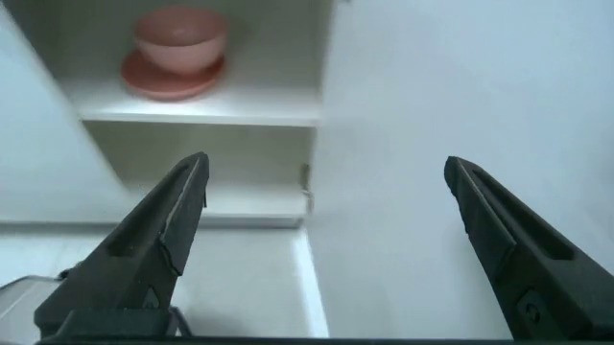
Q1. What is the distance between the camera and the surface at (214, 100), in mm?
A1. approx. 502 mm

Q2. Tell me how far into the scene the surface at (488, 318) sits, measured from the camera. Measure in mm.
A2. approx. 186 mm

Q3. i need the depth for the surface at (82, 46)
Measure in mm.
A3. approx. 556 mm

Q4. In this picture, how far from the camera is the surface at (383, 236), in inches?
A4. approx. 12.6 in

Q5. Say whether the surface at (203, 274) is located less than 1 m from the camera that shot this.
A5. yes

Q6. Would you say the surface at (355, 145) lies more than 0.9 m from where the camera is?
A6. no

